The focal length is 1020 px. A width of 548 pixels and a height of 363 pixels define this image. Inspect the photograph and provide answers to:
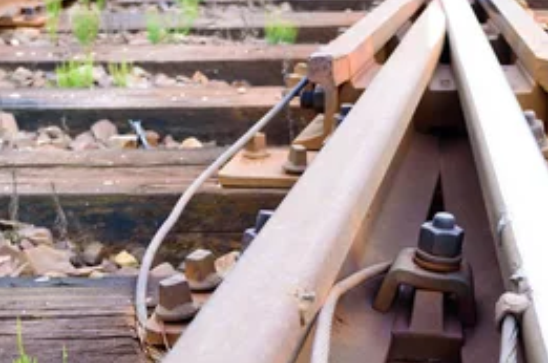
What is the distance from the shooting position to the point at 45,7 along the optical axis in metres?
5.04

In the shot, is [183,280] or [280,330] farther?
[183,280]

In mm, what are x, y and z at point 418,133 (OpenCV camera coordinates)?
(326, -109, 2288)

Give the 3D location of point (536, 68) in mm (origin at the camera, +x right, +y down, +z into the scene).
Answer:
(620, -270, 2383)

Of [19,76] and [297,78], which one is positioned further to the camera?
[19,76]

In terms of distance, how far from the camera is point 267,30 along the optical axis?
13.2ft

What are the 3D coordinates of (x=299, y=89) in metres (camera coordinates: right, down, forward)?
(0.06, -0.22, 2.47)

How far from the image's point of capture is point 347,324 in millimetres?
1392

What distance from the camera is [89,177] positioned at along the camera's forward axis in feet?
8.15

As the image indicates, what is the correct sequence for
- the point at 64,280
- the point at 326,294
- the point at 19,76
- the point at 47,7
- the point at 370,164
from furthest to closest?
the point at 47,7 > the point at 19,76 > the point at 64,280 > the point at 370,164 > the point at 326,294

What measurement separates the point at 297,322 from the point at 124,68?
259 centimetres

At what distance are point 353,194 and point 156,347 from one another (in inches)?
16.1

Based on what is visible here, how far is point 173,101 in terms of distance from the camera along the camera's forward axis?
3.14 meters

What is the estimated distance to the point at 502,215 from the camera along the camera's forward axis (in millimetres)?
1367

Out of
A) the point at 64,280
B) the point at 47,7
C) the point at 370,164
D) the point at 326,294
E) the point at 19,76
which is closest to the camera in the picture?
the point at 326,294

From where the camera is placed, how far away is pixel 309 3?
16.5 ft

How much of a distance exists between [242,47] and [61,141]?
1070 mm

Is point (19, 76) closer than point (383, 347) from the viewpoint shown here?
No

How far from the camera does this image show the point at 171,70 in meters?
3.77

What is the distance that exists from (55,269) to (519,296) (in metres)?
1.28

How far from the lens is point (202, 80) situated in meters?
3.63

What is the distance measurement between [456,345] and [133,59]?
8.50 feet

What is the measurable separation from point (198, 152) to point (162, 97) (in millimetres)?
658
